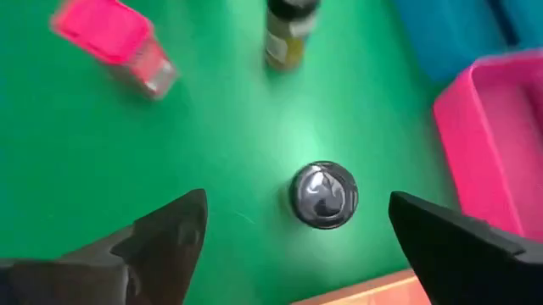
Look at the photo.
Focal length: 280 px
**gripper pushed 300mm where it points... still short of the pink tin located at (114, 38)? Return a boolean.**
False

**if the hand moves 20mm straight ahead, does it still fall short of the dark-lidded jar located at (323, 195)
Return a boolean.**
True

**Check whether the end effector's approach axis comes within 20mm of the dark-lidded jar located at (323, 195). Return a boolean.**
False

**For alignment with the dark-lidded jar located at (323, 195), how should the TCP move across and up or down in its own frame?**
Go 20mm to the right and 29mm down.

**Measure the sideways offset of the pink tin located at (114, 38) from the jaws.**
Should be 135mm to the left.

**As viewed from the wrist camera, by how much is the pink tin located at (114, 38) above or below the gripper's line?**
Looks like 65mm up.

